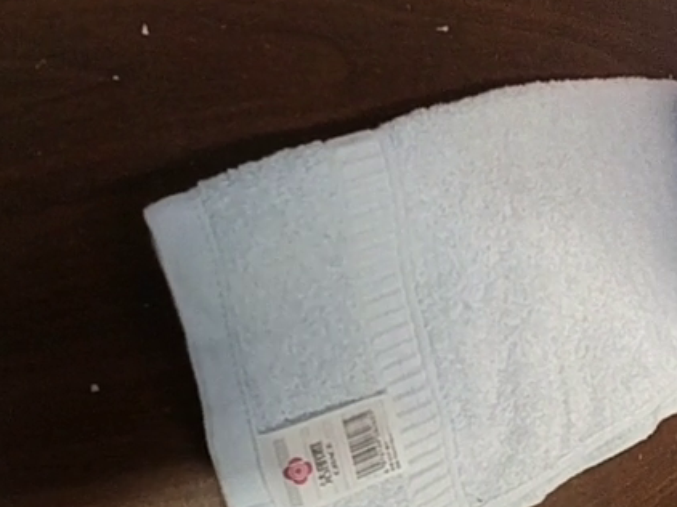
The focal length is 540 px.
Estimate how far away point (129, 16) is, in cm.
16.6
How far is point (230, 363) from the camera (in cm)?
16.1
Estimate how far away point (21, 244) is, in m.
0.16
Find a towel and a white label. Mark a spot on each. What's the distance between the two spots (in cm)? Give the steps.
Towel: pixel (443, 305), depth: about 19.3 cm
White label: pixel (326, 458), depth: about 17.8 cm
Gap across the image: about 6.7 cm
Depth gap = 19.3 - 17.8 = 1.5 cm
Total distance = sqrt(gap across the image^2 + depth gap^2) = sqrt(6.7^2 + 1.5^2) = 6.9 cm
